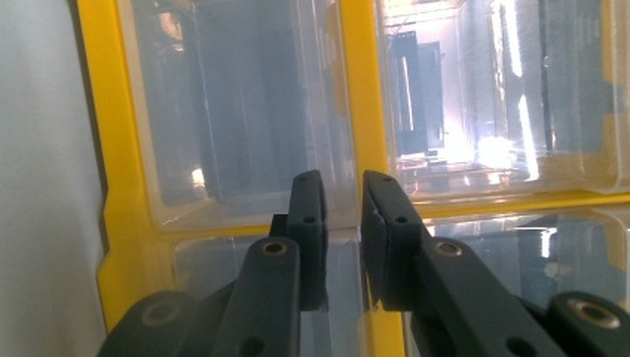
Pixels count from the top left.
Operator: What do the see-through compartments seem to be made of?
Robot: They seem to be made of clear plastic.
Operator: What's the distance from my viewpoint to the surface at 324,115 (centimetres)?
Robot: The z-distance from the camera to the surface at 324,115 is 9.7 cm.
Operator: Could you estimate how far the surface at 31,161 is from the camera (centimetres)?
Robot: The scene depth at the surface at 31,161 is 9.4 cm.
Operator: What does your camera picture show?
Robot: It shows my dark gripper in front of a set of transparent compartments separated by yellow strips.
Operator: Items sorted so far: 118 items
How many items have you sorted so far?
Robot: 118 items
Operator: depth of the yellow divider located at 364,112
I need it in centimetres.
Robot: Looking through the camera, the yellow divider located at 364,112 is about 9.4 cm away.
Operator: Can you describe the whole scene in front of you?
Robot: I'm looking at a yellow frame that holds several clear compartments, with bright reflections on the right side. My dark gripper fingers reach in from the bottom of the view. A plain pale grey surface runs along the left edge.
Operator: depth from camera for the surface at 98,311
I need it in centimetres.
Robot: The camera is separated from the surface at 98,311 by 10.9 cm.
